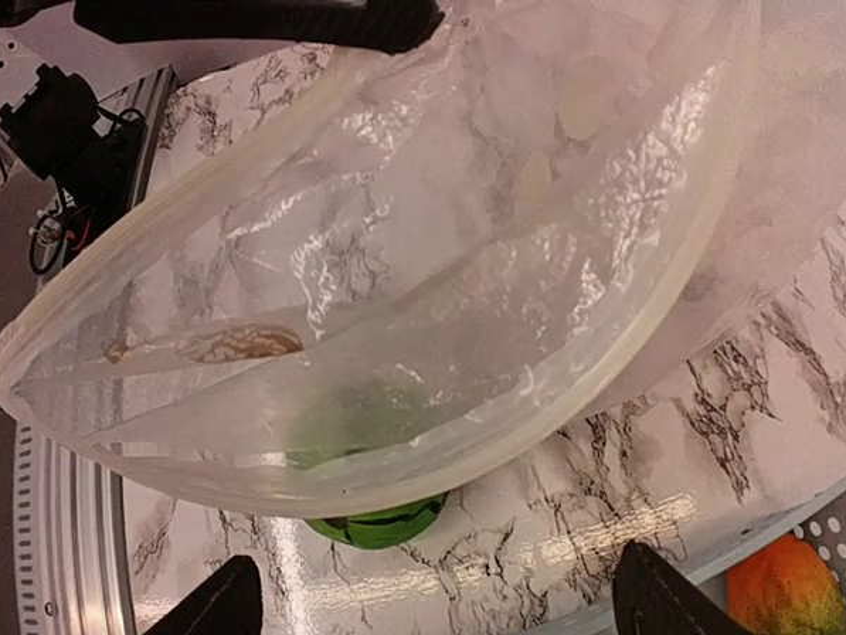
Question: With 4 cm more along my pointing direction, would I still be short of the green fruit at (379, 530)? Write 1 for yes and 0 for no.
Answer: 1

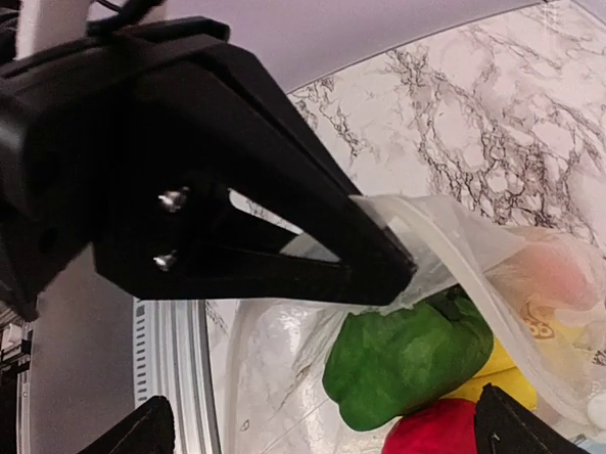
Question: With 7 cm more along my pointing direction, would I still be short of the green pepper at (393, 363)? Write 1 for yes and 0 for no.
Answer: 0

